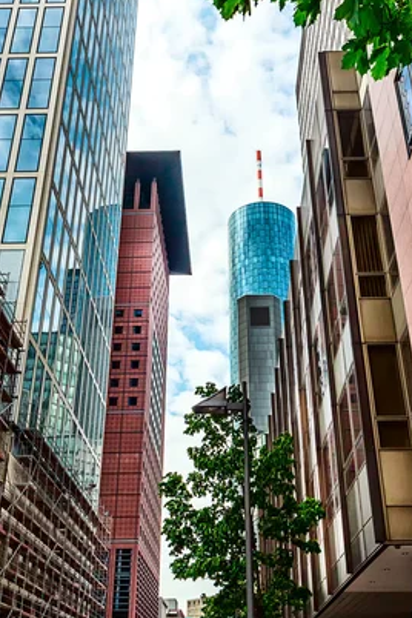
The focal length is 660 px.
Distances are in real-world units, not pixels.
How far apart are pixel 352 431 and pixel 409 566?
11.9 feet

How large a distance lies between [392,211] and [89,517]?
1740 inches

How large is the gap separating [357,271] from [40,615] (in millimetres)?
31010

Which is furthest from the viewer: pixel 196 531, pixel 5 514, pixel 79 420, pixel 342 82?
pixel 79 420

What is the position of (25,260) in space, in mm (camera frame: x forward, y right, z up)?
(38410, -10484, 2793)

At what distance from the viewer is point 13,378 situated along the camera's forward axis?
116 ft

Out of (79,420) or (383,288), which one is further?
(79,420)

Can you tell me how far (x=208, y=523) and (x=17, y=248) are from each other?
87.6ft

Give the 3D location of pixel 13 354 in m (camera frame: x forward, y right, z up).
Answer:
(36.40, -10.66, -2.52)

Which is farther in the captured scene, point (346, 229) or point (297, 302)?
point (297, 302)

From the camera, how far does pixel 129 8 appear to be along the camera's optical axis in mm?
75343

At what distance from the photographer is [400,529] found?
1449 centimetres

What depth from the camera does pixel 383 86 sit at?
16.7 m

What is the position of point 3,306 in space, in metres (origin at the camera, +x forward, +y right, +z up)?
(35.36, -10.82, 0.11)

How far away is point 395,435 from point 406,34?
1207cm

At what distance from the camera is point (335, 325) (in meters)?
20.1

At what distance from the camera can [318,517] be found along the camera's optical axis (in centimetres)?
1713

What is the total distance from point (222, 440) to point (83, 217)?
1482 inches

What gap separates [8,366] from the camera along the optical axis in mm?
34603

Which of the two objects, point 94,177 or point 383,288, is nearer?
point 383,288

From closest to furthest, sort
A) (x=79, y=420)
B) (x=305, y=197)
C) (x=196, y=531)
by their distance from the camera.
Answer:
(x=196, y=531) → (x=305, y=197) → (x=79, y=420)

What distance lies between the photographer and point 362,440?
16.1 metres

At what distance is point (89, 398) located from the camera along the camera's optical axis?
54382mm
